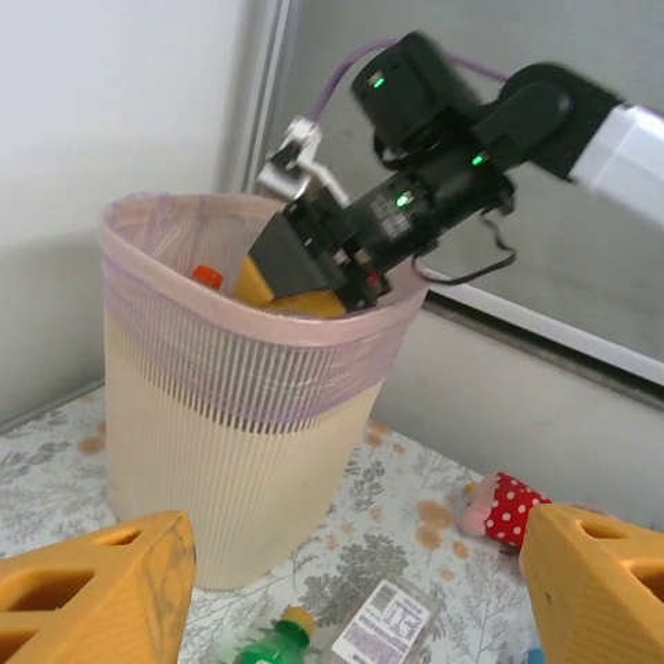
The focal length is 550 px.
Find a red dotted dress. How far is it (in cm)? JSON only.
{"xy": [515, 498], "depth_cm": 62.7}
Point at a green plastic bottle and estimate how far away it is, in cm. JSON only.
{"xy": [296, 639], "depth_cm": 44.0}
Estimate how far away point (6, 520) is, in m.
0.506
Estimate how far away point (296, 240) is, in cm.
34.8
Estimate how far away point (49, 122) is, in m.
0.563
